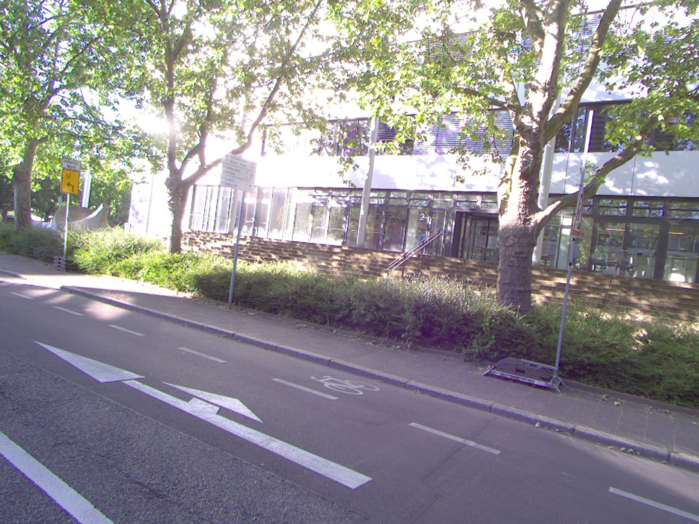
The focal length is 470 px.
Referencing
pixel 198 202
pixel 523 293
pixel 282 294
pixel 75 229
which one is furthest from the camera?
pixel 198 202

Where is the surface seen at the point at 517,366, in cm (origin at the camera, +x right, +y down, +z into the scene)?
(262, 157, 715)

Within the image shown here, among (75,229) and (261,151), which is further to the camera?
(261,151)

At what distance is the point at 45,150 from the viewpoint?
2153 cm

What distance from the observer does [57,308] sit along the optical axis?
9.38 meters

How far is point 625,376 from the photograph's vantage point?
6967 millimetres

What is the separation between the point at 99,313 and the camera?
9.45m

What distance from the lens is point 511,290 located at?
850cm

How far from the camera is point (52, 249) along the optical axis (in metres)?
16.6

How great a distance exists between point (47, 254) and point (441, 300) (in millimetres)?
14886

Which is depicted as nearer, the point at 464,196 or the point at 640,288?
the point at 640,288

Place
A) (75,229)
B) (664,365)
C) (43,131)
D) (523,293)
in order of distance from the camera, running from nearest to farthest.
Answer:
(664,365) → (523,293) → (75,229) → (43,131)

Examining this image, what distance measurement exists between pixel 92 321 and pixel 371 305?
16.8 ft

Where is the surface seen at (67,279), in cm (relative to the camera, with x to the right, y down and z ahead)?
(-812, 48, 1389)

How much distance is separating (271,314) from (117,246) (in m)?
7.02

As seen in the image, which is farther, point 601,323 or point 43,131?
point 43,131

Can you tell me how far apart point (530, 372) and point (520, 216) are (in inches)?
112

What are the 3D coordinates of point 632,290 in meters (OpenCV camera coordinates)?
(8.56, 0.85, 13.81)

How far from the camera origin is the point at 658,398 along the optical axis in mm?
6665

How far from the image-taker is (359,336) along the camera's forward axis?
9467mm

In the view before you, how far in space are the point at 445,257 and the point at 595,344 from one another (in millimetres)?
10758

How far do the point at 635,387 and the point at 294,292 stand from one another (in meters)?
7.04

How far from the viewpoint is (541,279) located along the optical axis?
1523cm
